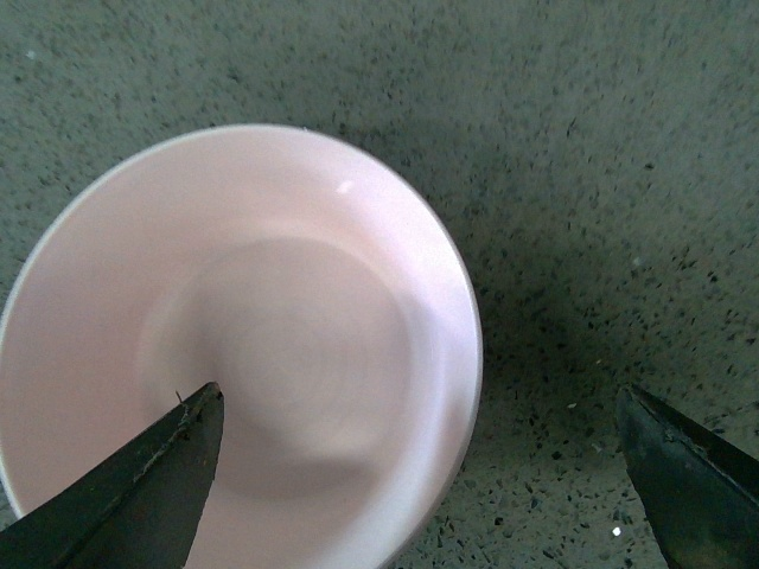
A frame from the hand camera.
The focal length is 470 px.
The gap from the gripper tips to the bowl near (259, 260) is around 7.1 cm.
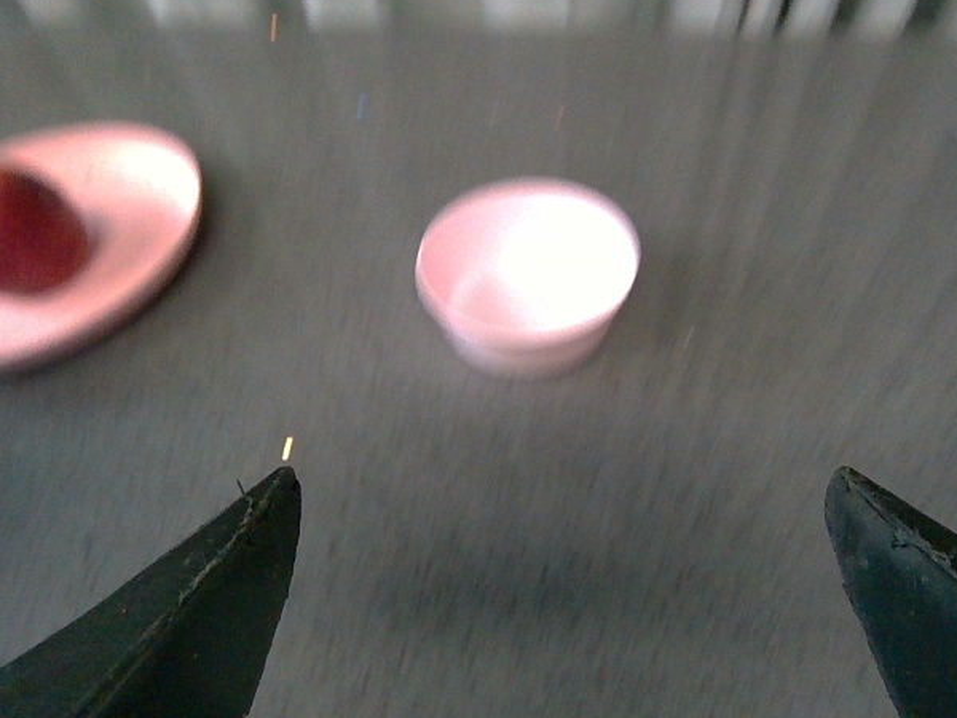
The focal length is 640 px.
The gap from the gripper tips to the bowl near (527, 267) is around 30.0 cm.
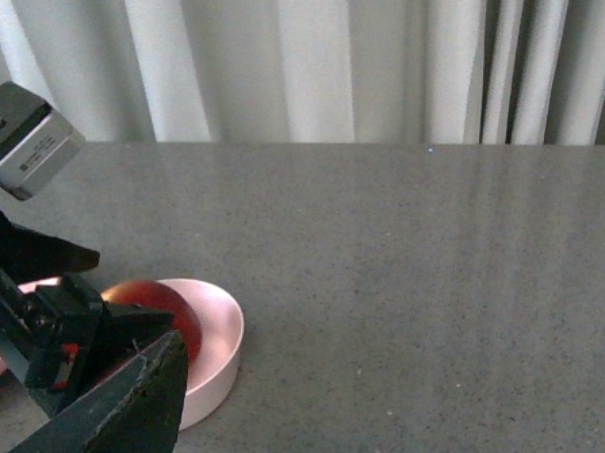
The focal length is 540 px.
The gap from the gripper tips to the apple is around 31.3 cm.
